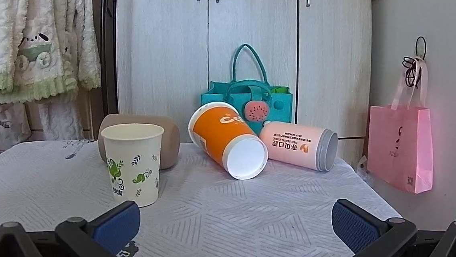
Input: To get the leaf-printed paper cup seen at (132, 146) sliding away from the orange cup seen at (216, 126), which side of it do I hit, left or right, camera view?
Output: right
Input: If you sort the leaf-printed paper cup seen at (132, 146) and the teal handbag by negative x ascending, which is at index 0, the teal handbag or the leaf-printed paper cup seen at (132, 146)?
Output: the teal handbag
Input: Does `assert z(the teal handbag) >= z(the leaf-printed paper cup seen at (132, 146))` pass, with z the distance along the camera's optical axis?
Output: yes
